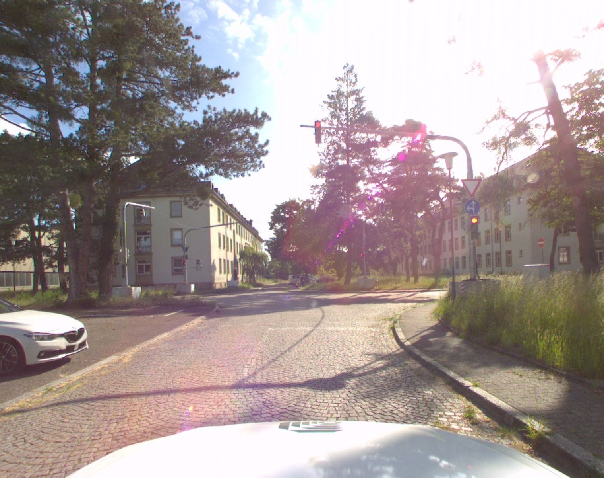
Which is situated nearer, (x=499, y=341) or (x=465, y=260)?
(x=499, y=341)

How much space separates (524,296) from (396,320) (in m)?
4.22

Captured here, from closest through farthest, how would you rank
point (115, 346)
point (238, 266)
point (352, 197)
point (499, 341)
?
point (499, 341), point (115, 346), point (352, 197), point (238, 266)

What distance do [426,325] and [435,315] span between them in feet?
7.67

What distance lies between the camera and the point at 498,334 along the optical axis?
23.5 feet

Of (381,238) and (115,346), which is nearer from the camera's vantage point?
(115,346)

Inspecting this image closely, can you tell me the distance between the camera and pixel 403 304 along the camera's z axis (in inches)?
762

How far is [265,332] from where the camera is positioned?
34.3 feet

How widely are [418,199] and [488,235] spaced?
102ft

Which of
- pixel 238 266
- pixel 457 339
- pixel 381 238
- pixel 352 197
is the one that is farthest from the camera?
pixel 238 266

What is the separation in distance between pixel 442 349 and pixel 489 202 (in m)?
12.3

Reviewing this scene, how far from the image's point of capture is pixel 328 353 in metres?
7.54

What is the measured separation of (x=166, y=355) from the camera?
7.81m

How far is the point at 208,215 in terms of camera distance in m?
48.1

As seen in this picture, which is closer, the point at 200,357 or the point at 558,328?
the point at 558,328

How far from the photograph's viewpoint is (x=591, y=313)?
5608mm

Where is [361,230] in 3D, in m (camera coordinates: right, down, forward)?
(5.97, -0.76, 39.40)

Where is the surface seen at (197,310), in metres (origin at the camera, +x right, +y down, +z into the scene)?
(-4.90, 3.33, 17.85)

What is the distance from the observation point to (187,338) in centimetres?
1025

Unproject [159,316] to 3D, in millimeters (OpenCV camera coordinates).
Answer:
(-5873, 3161, 15740)

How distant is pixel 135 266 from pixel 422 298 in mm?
36876

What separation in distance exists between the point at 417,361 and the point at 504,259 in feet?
180

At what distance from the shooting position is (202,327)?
40.4 ft
